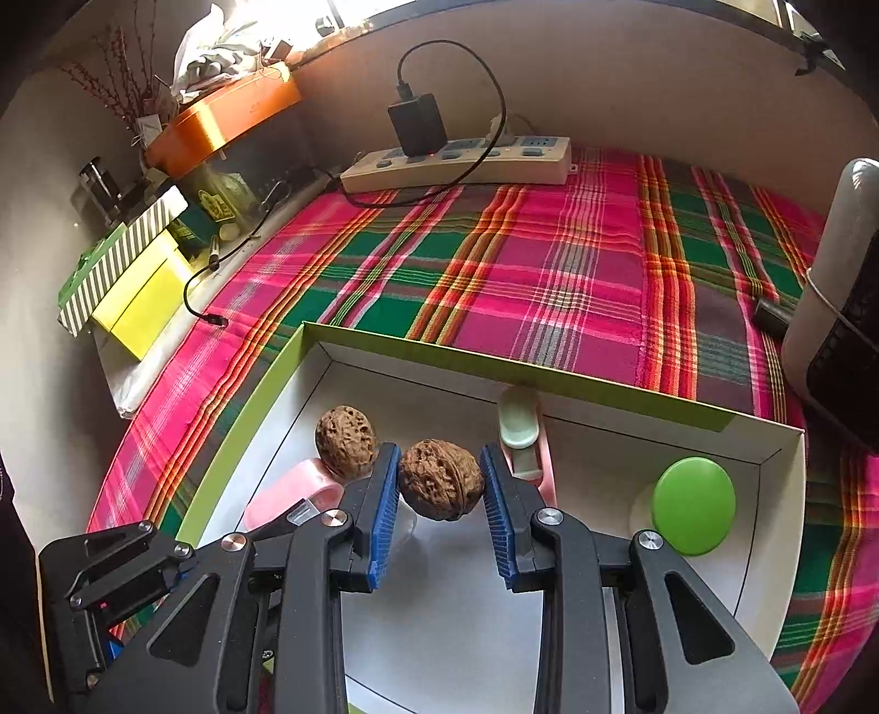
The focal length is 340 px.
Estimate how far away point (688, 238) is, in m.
0.185
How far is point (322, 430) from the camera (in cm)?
13.7
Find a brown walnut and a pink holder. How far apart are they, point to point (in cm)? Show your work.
Brown walnut: pixel (440, 479), depth ≈ 10.4 cm
Pink holder: pixel (309, 479), depth ≈ 13.2 cm
Difference across the image ≈ 5.7 cm
Depth difference = 13.2 - 10.4 = 2.8 cm
Straight-line distance = sqrt(difference across the image^2 + depth difference^2) = sqrt(5.7^2 + 2.8^2) = 6.4 cm
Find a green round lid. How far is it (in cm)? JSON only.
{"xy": [694, 497], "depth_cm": 7.9}
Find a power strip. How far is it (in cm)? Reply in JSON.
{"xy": [532, 160], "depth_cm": 24.8}
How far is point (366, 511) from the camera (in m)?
0.083
